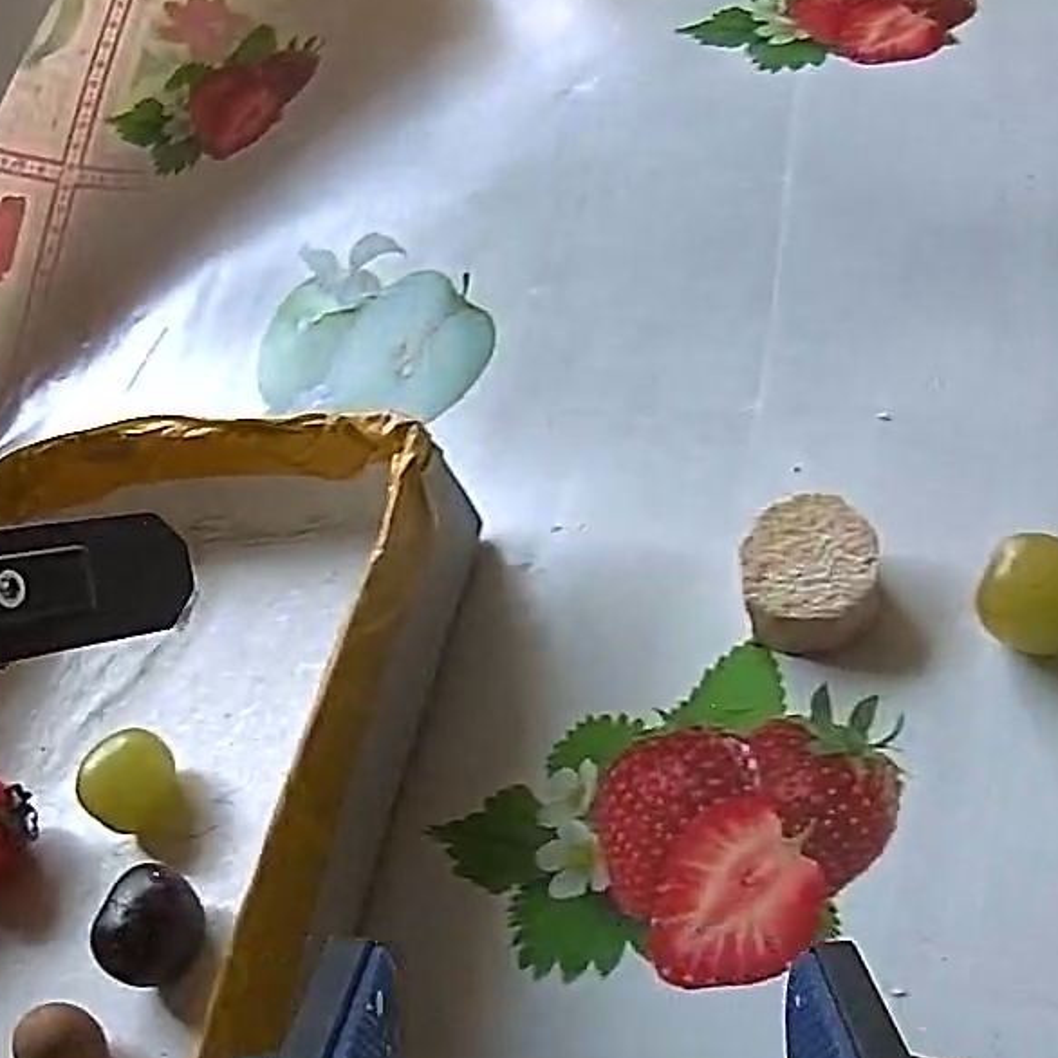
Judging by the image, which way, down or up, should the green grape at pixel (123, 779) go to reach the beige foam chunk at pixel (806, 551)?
Up.
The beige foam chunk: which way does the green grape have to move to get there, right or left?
Right.
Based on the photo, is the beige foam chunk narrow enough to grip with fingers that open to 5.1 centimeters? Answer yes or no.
Yes.
